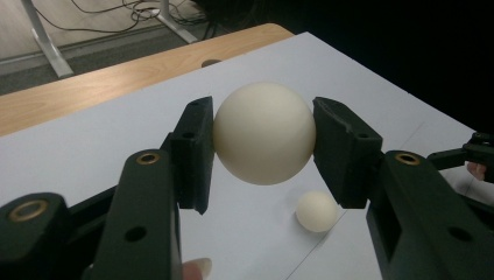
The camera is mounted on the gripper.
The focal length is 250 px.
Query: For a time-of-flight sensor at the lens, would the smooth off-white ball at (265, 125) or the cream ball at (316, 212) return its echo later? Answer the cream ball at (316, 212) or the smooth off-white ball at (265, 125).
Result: The cream ball
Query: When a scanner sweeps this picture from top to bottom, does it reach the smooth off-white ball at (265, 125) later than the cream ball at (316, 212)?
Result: No
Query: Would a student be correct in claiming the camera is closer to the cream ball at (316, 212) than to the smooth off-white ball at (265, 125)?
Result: No
